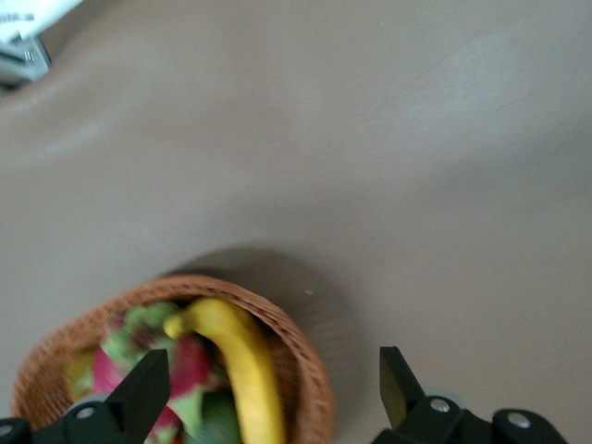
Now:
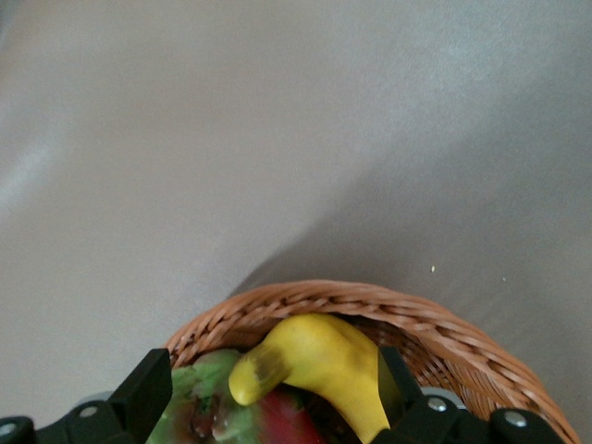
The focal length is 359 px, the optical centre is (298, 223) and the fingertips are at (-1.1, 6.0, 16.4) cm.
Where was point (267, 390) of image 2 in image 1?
[185, 333]
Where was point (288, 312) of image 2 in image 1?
[211, 295]
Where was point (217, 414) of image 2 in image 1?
[156, 337]
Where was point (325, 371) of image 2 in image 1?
[220, 332]
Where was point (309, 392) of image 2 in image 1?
[209, 339]
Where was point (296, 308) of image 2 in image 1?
[216, 295]
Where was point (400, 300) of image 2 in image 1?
[272, 310]
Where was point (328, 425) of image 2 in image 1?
[215, 358]
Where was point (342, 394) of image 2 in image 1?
[226, 346]
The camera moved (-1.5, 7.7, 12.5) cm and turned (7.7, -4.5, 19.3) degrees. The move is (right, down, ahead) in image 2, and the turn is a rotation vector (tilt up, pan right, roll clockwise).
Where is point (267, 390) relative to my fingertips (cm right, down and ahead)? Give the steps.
Match in image 1: (185, 333)
Lens distortion: small
Corrected for the turn = (185, 333) rotated by (-7.7, 4.5, -19.3) degrees = (261, 414)
Shift in y = 414 - 390 = 24 px
Pixels from centre = 414 - 223 = 191 px
Depth = (focal length * move down - pixels from centre * move ahead) / shift = (359 * 7.7 - 191 * 12.5) / 24 = (2764.3 - 2387.5) / 24 = 376.8 / 24 = 15.7 cm
Right of the camera = (x - centre x) * depth / focal length = (267 - 298) * 15.7 / 359 = -1.4 cm
Down from the camera = (y - centre y) * depth / focal length = (390 - 223) * 15.7 / 359 = 7.3 cm
Offset = (right, down, depth) - fingertips = (-1.4, 7.3, 15.7) - (-1.1, 6.0, 16.4) = (-0.3, 1.3, -0.7) cm
If I closed now, would that point be between the fingertips? maybe
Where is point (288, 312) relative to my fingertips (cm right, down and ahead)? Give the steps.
Match in image 1: (211, 295)
Lens distortion: small
Corrected for the turn = (211, 295) rotated by (-7.7, 4.5, -19.3) degrees = (274, 366)
Shift in y = 366 - 312 = 54 px
Pixels from centre = 366 - 223 = 143 px
Depth = (focal length * move down - pixels from centre * move ahead) / shift = (359 * 7.7 - 143 * 12.5) / 54 = (2764.3 - 1787.5) / 54 = 976.8 / 54 = 18.1 cm
Right of the camera = (x - centre x) * depth / focal length = (288 - 298) * 18.1 / 359 = -0.5 cm
Down from the camera = (y - centre y) * depth / focal length = (312 - 223) * 18.1 / 359 = 4.5 cm
Offset = (right, down, depth) - fingertips = (-0.5, 4.5, 18.1) - (-1.1, 6.0, 16.4) = (0.6, -1.5, 1.7) cm
If I closed now, would that point be between the fingertips? no
